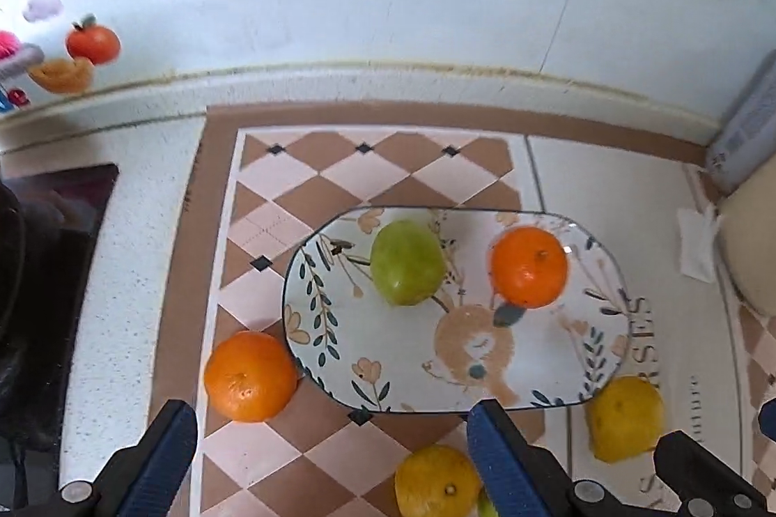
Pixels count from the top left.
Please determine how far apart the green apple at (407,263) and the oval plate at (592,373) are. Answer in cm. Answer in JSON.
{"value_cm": 17.0}
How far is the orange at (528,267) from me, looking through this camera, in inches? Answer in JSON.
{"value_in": 10.9}
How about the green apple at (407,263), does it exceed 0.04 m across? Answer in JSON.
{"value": true}
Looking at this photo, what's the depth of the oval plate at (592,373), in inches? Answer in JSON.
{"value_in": 11.0}
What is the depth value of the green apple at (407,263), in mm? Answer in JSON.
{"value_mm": 282}
